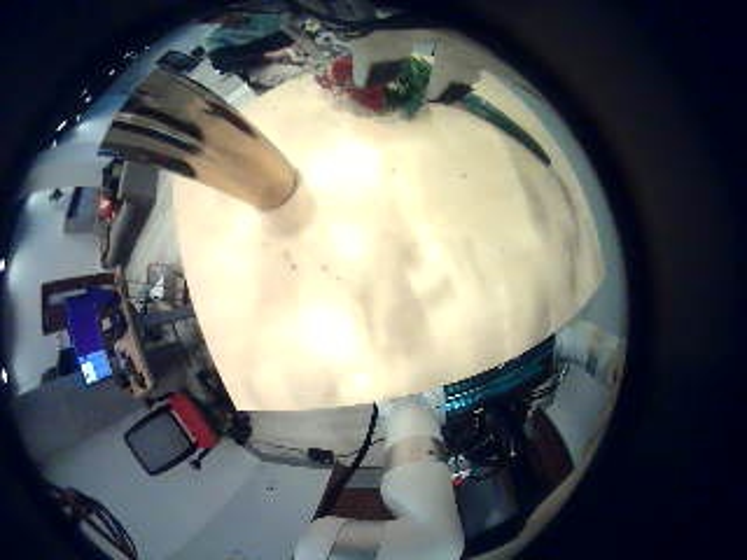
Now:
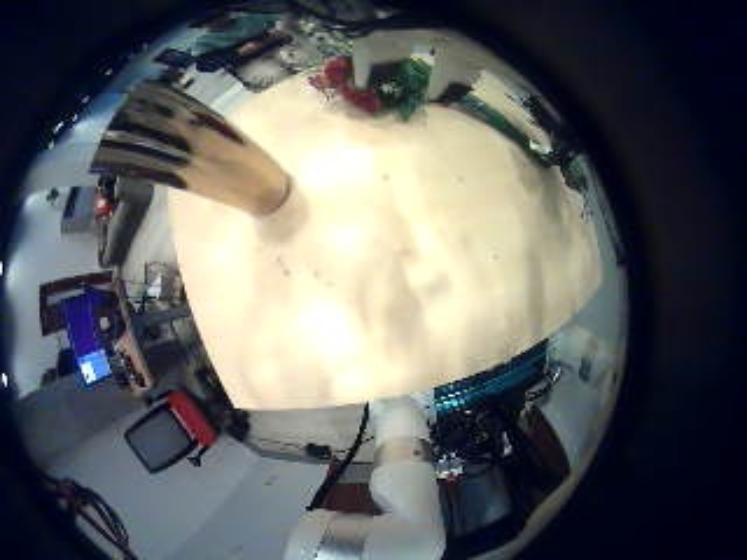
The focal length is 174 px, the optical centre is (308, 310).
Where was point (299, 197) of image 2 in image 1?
[306, 192]
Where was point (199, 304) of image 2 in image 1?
[202, 303]
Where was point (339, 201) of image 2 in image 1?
[345, 198]
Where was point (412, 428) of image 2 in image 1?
[424, 427]
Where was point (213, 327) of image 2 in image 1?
[216, 326]
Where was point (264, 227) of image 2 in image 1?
[270, 222]
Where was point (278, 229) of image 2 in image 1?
[284, 225]
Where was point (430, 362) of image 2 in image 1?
[436, 362]
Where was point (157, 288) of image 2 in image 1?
[160, 288]
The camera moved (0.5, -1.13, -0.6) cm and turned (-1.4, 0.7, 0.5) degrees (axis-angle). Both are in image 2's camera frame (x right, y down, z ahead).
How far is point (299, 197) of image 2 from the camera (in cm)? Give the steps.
Match in image 1: (306, 192)
Lens distortion: too large to triangulate
Depth by eye ≈ 26.7 cm
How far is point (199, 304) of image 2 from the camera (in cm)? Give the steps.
Match in image 1: (202, 303)
Lens distortion: too large to triangulate
Depth by eye ≈ 40.3 cm
